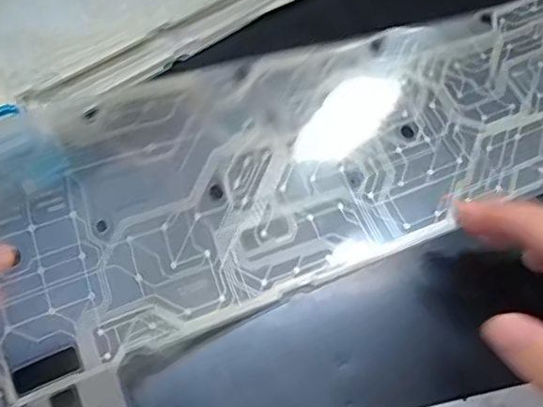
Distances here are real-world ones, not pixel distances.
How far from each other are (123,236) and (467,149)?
8.06 inches

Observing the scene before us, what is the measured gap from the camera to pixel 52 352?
24.3cm

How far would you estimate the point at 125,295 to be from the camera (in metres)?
0.264

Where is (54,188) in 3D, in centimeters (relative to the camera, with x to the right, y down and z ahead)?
(-8.9, -0.6, 23.5)

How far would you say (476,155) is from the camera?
0.353 m

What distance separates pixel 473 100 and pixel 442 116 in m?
0.023

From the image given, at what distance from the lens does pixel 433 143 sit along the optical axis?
0.356 m

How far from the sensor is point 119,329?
26.2 cm

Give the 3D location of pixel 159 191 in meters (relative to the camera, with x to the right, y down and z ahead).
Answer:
(-0.053, -0.005, 0.273)

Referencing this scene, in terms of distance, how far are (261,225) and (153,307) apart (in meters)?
0.072

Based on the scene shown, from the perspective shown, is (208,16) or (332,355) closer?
(332,355)

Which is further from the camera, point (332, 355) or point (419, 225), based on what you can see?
point (419, 225)

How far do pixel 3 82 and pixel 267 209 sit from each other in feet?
0.561

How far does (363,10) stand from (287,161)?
1.278 feet

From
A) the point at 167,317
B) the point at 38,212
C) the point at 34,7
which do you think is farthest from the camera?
the point at 34,7

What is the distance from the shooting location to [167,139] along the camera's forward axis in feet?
0.892

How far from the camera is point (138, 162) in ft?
0.863

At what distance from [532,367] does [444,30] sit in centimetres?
21.7

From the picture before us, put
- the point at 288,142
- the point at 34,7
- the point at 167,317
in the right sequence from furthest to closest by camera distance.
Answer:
the point at 34,7 > the point at 288,142 > the point at 167,317

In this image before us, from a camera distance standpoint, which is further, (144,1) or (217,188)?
(144,1)

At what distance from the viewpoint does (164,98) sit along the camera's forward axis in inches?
10.50

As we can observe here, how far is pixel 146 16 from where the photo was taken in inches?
14.27

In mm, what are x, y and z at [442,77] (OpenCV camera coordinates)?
(100, -75, 375)
